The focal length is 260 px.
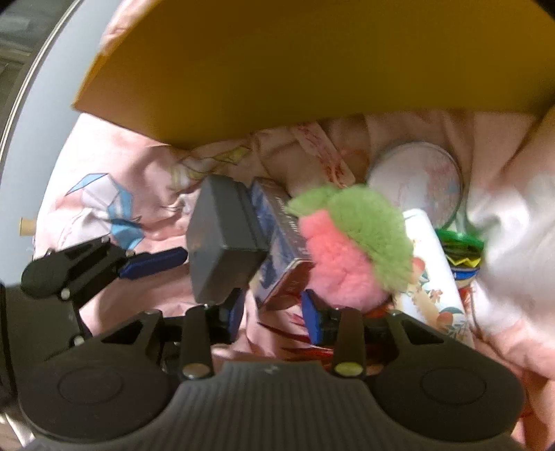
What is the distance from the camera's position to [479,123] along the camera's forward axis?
104mm

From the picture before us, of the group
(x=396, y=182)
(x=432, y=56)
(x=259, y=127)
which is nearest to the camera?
(x=432, y=56)

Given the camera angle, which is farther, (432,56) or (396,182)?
(396,182)

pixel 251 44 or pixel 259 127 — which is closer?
pixel 251 44

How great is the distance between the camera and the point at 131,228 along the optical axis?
0.218 meters

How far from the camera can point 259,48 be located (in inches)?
3.56

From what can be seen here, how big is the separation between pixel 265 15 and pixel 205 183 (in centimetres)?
13.7

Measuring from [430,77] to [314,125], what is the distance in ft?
0.278

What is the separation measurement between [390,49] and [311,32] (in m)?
0.033

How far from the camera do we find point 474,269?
12.9 centimetres

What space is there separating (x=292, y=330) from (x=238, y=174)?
129mm

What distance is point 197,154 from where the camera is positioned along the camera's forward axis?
207 millimetres

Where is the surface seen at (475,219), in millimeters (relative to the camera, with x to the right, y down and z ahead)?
(126, -9, 125)

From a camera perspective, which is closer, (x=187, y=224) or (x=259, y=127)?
(x=259, y=127)

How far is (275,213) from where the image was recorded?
16.3cm

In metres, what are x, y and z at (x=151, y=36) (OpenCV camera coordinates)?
(-0.052, -0.085, 0.078)

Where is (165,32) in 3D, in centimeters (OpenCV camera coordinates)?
(-4.5, -8.4, 7.8)

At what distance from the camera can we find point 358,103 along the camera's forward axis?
12.6cm

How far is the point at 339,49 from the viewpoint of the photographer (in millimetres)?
85

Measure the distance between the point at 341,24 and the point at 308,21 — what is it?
1.2cm

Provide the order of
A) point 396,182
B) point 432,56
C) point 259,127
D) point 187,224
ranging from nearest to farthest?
1. point 432,56
2. point 396,182
3. point 259,127
4. point 187,224

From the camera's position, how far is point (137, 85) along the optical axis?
117 mm

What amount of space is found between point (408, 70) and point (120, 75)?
145 mm
